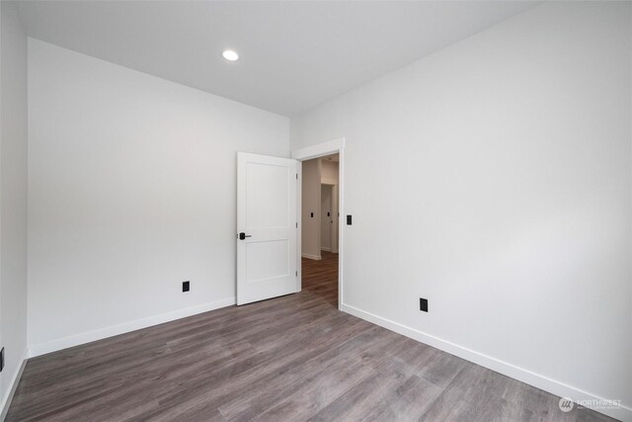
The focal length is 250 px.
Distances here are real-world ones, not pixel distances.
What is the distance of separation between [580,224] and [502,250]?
46 cm

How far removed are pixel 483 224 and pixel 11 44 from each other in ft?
11.8

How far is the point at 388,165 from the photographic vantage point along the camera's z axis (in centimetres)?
264

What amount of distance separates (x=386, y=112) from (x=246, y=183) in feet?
6.13

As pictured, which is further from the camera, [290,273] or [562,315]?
[290,273]

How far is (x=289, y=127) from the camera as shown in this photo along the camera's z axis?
12.9 ft

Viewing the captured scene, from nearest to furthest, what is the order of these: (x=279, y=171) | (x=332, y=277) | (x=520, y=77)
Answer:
(x=520, y=77) < (x=279, y=171) < (x=332, y=277)

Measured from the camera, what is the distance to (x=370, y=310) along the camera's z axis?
280 cm

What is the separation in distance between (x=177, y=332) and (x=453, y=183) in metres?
2.96

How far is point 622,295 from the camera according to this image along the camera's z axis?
1.48 meters

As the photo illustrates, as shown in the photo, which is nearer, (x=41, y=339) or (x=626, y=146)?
(x=626, y=146)

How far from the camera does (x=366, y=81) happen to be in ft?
9.21

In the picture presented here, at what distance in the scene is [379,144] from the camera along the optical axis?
2.72 metres

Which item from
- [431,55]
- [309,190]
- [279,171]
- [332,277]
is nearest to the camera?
[431,55]

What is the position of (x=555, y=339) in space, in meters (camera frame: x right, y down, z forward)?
(1.60, 0.86, 1.70)

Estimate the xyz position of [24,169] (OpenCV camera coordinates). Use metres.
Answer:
(-2.28, -0.32, 1.99)

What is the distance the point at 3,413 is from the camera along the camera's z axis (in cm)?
148

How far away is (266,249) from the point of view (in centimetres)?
344

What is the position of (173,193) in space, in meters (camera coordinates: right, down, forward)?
(-1.57, -0.20, 2.80)

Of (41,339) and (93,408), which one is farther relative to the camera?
(41,339)

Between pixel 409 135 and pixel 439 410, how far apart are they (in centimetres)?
216

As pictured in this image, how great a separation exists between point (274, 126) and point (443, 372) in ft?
11.2

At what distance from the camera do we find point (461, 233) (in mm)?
2127
